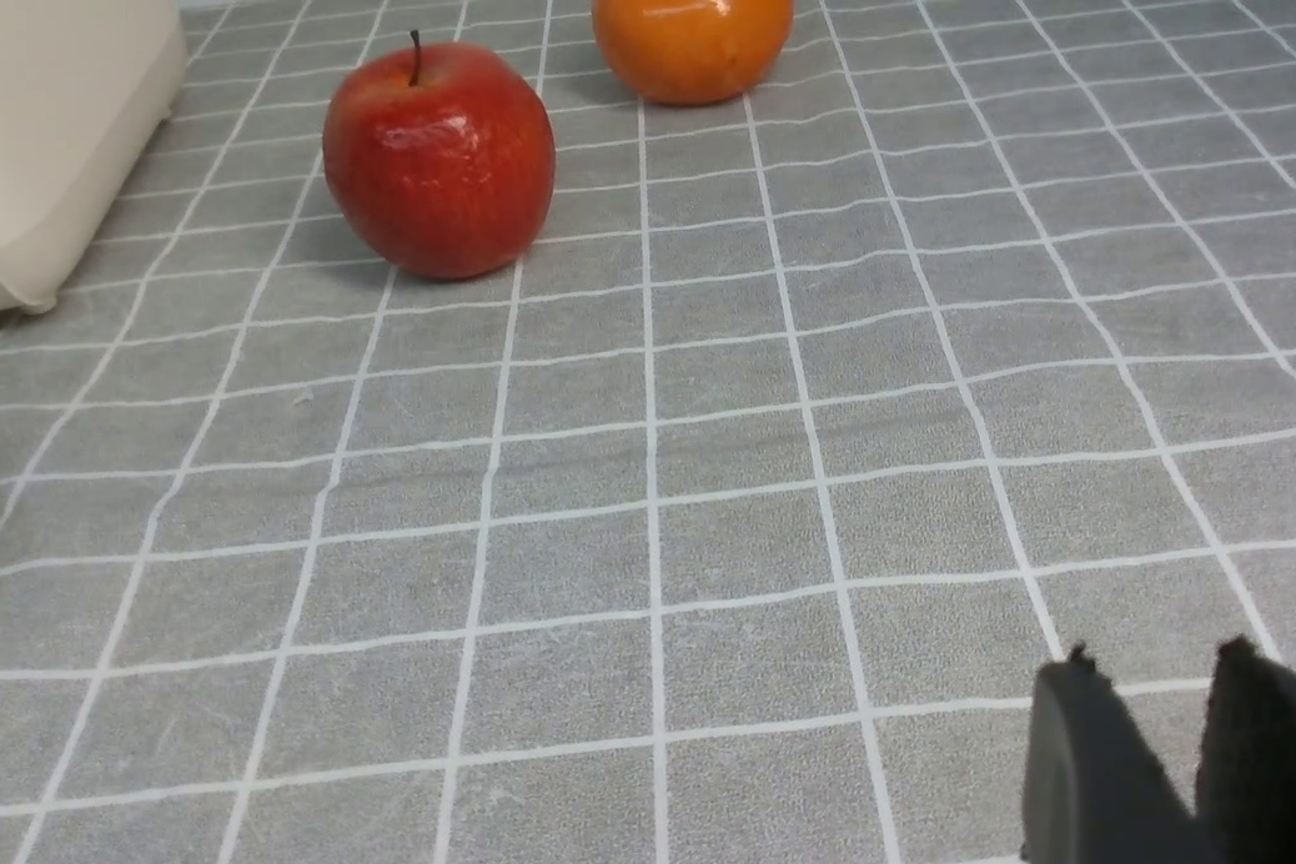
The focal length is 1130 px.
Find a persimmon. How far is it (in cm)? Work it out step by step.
Location: (688, 48)
Edge pixels: (602, 53), (779, 53)
Size in the image = 779 - 602 = 177 px
True size: about 7.7 cm
Depth = focal length * true size / size in the image = 1130 * 7.7 / 177 = 49.2 cm
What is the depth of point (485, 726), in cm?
26.9
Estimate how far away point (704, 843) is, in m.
0.24
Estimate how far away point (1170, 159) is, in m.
0.43
